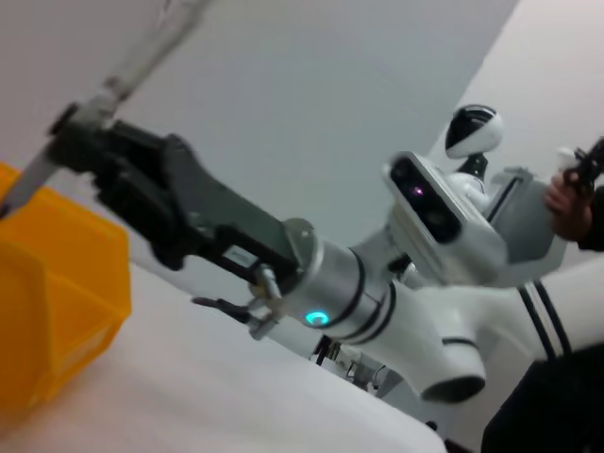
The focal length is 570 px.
the point at 260,141 z distance from camera (mm): 775
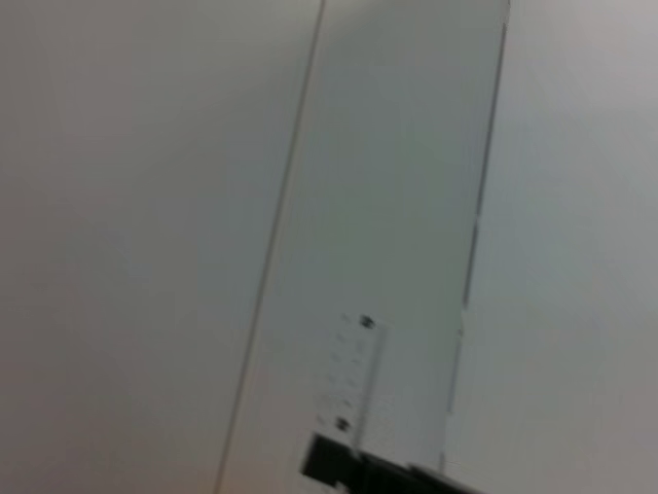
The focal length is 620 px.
the point at 516,252 z distance from camera (mm): 833
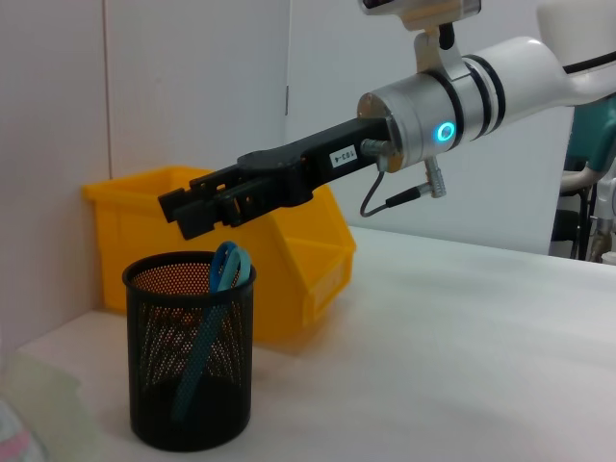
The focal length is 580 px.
the point at 348,134 z distance from camera (mm): 353
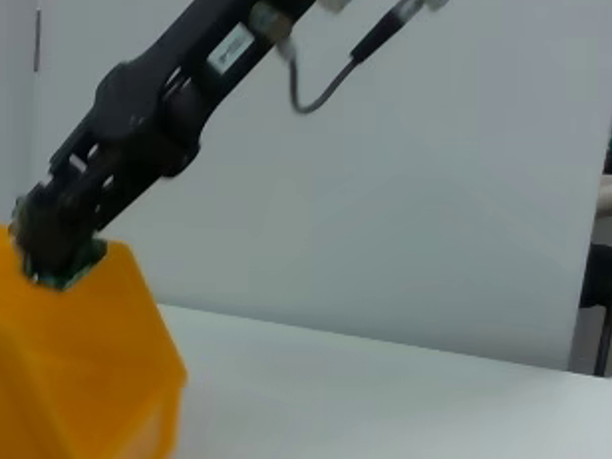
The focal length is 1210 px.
the point at 152,72 z distance from camera (mm): 468
